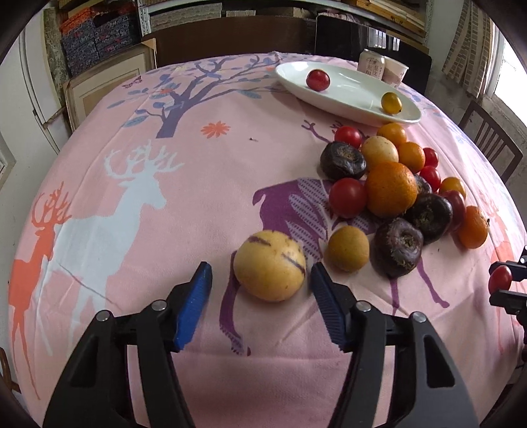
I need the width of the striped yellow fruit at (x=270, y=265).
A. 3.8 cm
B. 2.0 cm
A
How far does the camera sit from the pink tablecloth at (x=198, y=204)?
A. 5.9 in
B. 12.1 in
A
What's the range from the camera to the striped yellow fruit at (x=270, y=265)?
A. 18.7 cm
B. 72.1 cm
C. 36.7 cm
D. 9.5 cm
D
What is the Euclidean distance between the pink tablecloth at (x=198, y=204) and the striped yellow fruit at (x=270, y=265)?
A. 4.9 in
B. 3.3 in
B
